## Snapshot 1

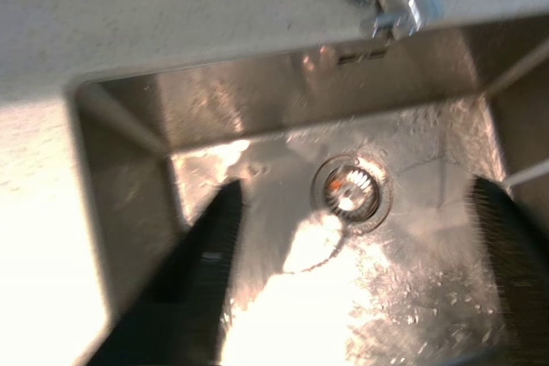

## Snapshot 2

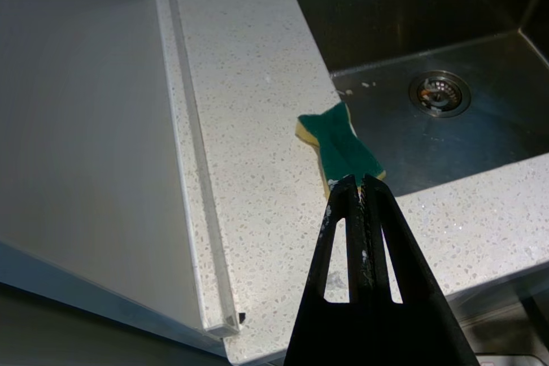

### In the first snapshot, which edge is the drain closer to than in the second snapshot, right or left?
Left.

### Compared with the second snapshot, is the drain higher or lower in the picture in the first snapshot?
Lower.

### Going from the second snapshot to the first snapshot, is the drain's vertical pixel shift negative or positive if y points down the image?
Positive.

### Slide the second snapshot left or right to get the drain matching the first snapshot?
Left.

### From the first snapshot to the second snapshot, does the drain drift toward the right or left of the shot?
Right.

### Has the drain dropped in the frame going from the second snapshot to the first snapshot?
Yes.

